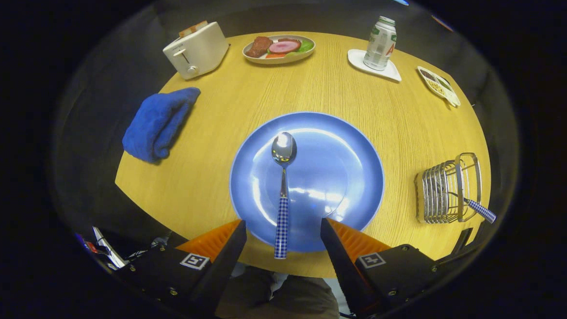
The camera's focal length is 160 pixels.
Q1. What's the z-distance of the blue plate at x=349, y=174 from the camera (cm)?
A1. 20.0

Q2. Looking at this photo, is the spot at x=255, y=52 farther from the camera than the spot at x=268, y=263? (Y/N)
A2. Y

Q3. If you stretched a string from the spot at x=268, y=263 straight to the blue plate at x=349, y=174, how long would it be (cm)?
A3. 18.4

Q4. Tell me the distance between the spot at x=397, y=147 and the spot at x=255, y=52. Use cm.
A4. 40.4

Q5. Checking: how far is the spot at x=309, y=141 from the spot at x=312, y=57 (cm)?
A5. 27.7

